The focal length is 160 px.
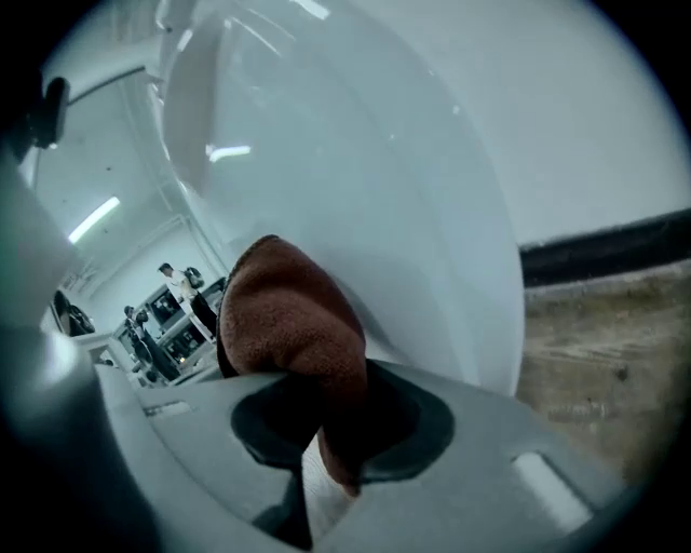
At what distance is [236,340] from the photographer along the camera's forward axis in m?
0.07

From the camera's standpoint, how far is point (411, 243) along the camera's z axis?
68 millimetres

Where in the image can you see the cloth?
(297, 313)
